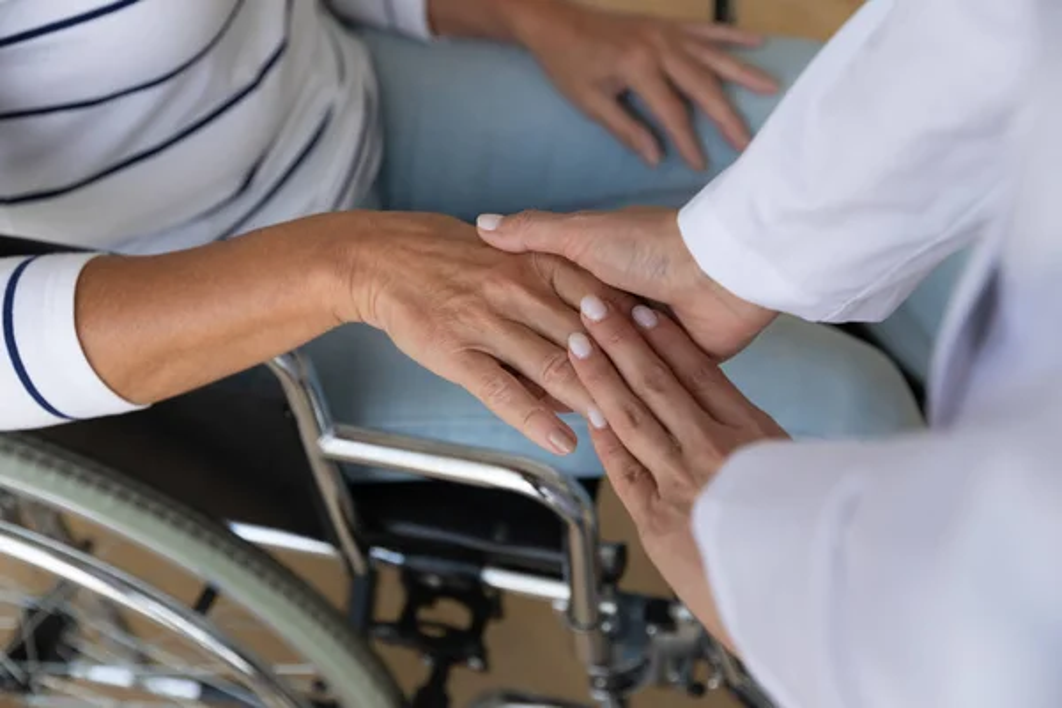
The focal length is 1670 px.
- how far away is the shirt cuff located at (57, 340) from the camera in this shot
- Looks like 100.3 centimeters.
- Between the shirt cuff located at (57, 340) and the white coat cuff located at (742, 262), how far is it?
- Looks like 41.2 centimeters.
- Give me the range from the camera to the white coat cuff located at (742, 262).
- It's about 97.9 centimeters away.
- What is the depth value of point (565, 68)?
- The camera is 129.3 centimeters from point (565, 68).
